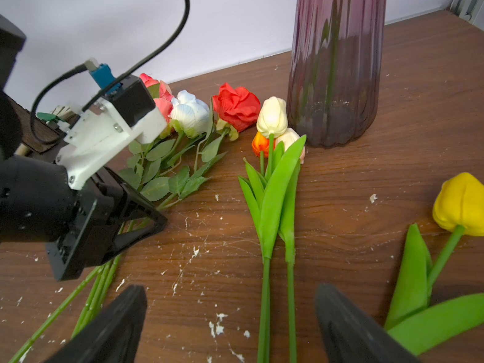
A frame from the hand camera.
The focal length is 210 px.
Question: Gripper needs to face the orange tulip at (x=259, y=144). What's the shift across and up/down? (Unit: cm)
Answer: right: 4.4, up: 0.7

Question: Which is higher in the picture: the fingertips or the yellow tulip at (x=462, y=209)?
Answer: The yellow tulip at (x=462, y=209).

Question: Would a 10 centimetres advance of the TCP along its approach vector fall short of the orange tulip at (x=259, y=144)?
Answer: Yep.

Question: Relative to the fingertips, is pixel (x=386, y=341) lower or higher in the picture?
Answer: Lower.

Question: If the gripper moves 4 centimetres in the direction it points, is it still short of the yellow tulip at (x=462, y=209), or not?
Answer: Yep.

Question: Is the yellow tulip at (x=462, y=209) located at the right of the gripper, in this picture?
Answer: Yep.

